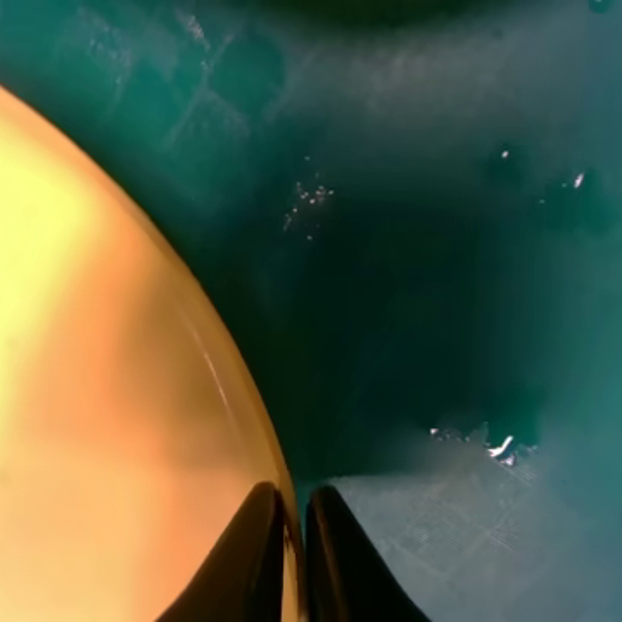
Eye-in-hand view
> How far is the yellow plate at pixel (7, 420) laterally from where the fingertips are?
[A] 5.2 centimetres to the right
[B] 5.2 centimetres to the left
B
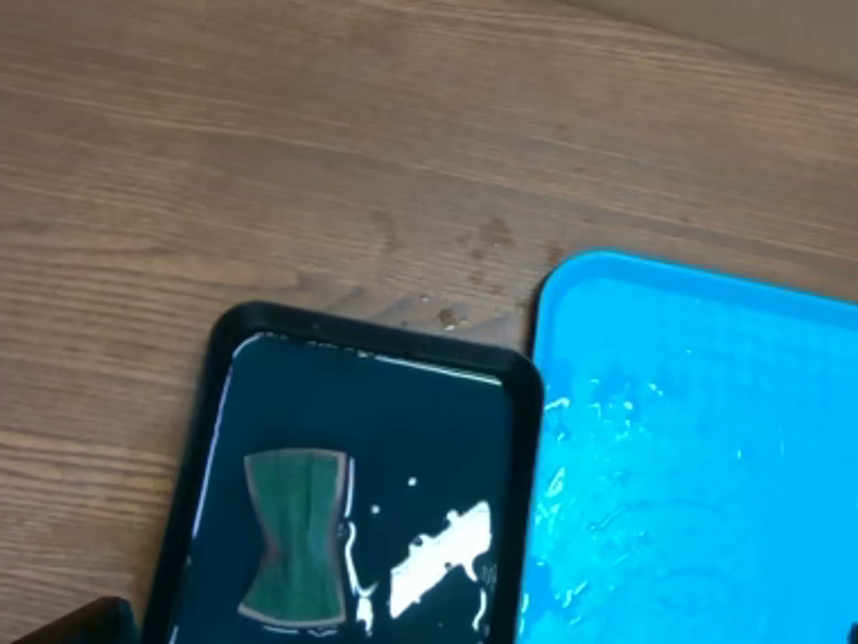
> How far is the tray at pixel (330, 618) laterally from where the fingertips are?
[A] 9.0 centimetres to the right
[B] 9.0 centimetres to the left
B
